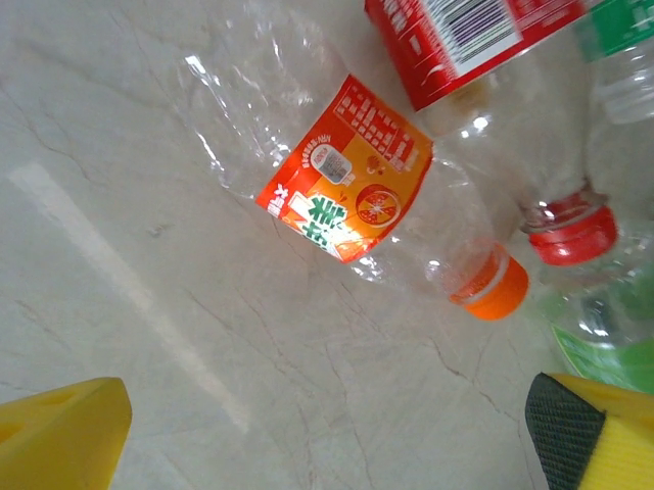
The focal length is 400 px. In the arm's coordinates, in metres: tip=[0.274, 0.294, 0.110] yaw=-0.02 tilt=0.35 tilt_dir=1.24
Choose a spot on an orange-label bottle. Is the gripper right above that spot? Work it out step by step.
Orange-label bottle: pixel (347, 195)
Where the gripper would land: (304, 295)
Gap right in the picture ≈ 0.012 m
Gap up in the picture ≈ 0.046 m
Picture right, in the arm's axes = (cos(yaw), sin(yaw)) = (cos(-0.02), sin(-0.02)) = (1.000, -0.020)
Picture up, in the arm's axes = (-sin(yaw), cos(yaw)) = (0.020, 1.000)
Move = gap right · picture right + gap up · picture up = 0.012 · (1.000, -0.020) + 0.046 · (0.020, 1.000) = (0.013, 0.046) m
Goal = tip + move = (0.274, 0.294) + (0.013, 0.046) = (0.287, 0.340) m
Length of the move = √(0.013² + 0.046²) = 0.048 m
Lined up (within 0.02 m)? 0.048 ≥ 0.02, so no
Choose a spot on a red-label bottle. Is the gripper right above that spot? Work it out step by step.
Red-label bottle: pixel (460, 42)
Where the gripper would land: (304, 295)
Gap right in the picture ≈ 0.046 m
Gap up in the picture ≈ 0.093 m
Picture right, in the arm's axes = (cos(yaw), sin(yaw)) = (cos(-0.02), sin(-0.02)) = (1.000, -0.020)
Picture up, in the arm's axes = (-sin(yaw), cos(yaw)) = (0.020, 1.000)
Move = gap right · picture right + gap up · picture up = 0.046 · (1.000, -0.020) + 0.093 · (0.020, 1.000) = (0.048, 0.092) m
Goal = tip + move = (0.274, 0.294) + (0.048, 0.092) = (0.322, 0.386) m
Length of the move = √(0.048² + 0.092²) = 0.104 m
Lined up (within 0.02 m)? 0.104 ≥ 0.02, so no
